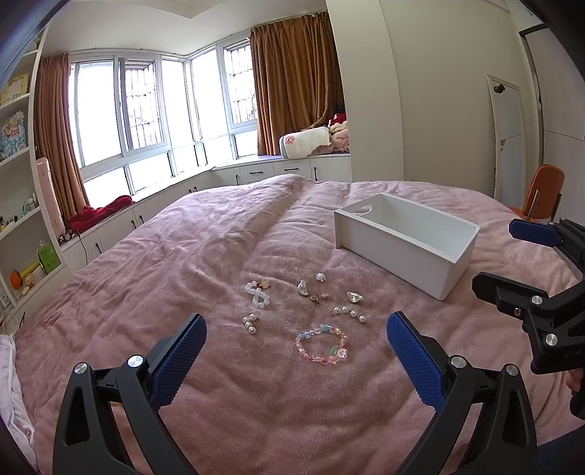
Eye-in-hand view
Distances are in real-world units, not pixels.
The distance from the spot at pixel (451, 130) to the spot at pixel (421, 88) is thirty-seven centimetres.
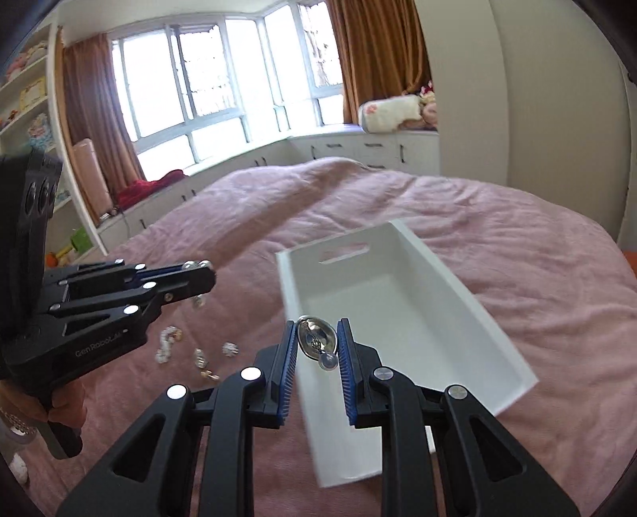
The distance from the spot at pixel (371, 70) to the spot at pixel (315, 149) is ninety-one centimetres.
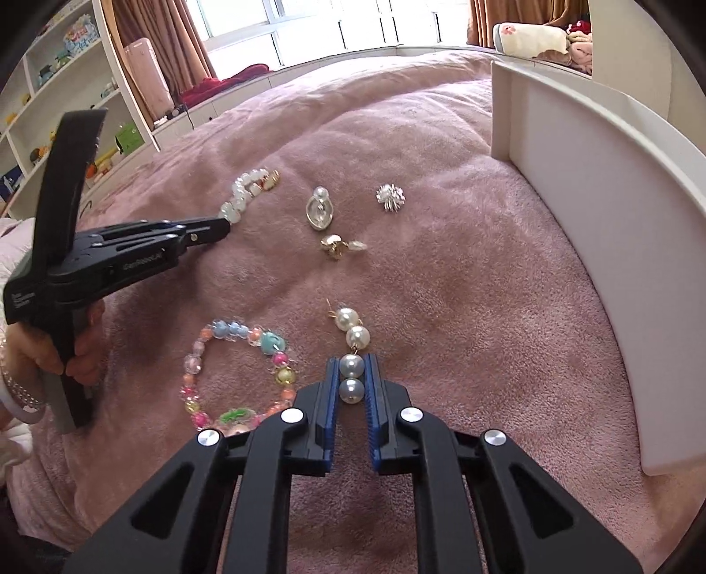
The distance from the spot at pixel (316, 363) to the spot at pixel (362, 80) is forty-two centimetres.
